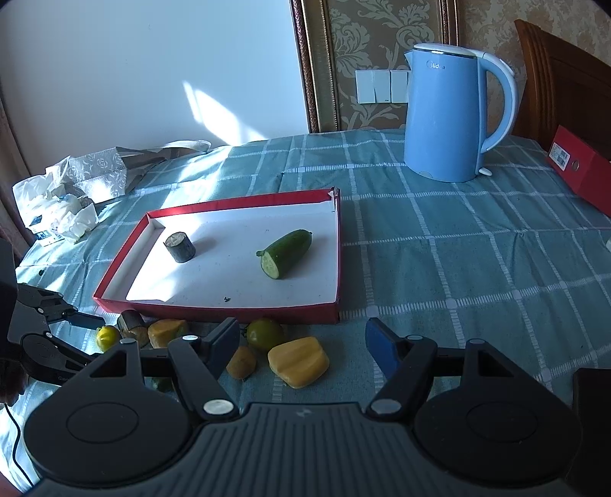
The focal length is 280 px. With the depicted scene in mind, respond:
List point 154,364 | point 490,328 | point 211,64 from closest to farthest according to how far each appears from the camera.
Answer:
1. point 154,364
2. point 490,328
3. point 211,64

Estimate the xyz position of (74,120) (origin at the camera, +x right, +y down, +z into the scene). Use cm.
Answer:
(-82.3, -48.4, 69.2)

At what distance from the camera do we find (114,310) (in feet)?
1.005

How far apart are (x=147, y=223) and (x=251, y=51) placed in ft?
1.741

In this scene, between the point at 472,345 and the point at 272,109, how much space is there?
79.5 cm

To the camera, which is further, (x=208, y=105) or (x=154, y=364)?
(x=208, y=105)

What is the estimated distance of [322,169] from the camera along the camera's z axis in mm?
507

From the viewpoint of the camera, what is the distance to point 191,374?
0.227 feet

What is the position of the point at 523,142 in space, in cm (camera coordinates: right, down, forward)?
(58.5, -29.9, 54.8)

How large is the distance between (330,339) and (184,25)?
835 millimetres

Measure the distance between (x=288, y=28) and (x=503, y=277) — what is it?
0.716m

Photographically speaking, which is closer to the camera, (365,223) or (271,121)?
(365,223)

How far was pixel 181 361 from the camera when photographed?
0.249 feet

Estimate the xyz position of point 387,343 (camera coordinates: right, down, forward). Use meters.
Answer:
(0.031, 0.033, 0.100)

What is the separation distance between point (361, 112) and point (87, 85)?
0.890 meters

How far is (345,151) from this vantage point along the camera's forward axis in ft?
1.826

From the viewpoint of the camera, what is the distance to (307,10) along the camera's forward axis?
1.551 ft

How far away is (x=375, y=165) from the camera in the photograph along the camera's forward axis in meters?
0.498

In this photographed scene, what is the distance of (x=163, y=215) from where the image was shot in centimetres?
43.0

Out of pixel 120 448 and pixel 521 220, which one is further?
pixel 521 220

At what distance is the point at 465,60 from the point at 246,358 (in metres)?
0.483

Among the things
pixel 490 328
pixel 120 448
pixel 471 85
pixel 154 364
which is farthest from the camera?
pixel 471 85

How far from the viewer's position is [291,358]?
0.234 metres
